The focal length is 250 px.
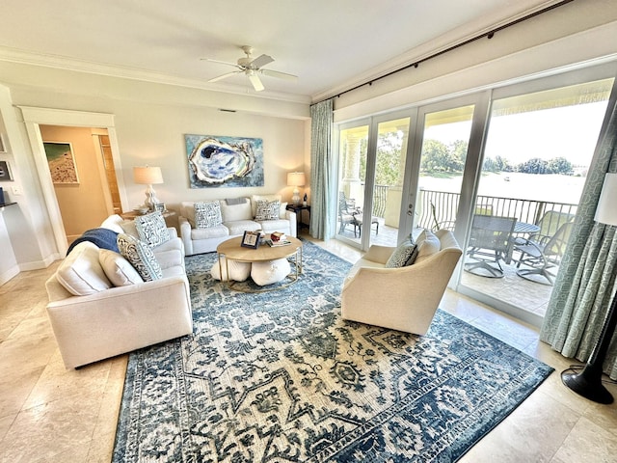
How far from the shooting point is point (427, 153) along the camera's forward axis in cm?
321

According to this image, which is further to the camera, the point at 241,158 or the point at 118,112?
the point at 241,158

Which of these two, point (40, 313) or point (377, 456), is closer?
point (377, 456)

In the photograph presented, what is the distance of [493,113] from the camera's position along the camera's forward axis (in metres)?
2.53

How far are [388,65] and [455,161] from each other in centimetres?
153

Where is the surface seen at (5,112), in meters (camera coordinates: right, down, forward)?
(-3.82, -1.50, 3.21)

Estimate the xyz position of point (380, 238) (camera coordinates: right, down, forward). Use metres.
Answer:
(1.20, 0.12, 4.25)

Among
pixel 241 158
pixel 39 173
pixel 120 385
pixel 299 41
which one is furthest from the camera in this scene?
pixel 241 158

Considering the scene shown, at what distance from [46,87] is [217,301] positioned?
358 cm

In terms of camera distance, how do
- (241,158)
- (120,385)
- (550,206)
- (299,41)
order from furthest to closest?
(241,158)
(299,41)
(550,206)
(120,385)

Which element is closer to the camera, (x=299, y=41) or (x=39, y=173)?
(x=299, y=41)

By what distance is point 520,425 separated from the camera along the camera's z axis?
1.50 m

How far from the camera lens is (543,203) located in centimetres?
235

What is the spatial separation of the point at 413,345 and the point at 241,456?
4.90 feet

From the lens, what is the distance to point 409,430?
146 cm

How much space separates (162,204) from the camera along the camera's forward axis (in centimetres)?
434

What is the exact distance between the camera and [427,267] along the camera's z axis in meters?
1.98

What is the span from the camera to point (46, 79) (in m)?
3.25

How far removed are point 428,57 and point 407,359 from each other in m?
3.10

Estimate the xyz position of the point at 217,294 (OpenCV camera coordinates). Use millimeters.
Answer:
(-1060, 735, 2961)

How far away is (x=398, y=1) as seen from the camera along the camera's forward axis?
2.06 meters

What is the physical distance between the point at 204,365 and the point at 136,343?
59 centimetres

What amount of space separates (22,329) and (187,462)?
7.56 feet
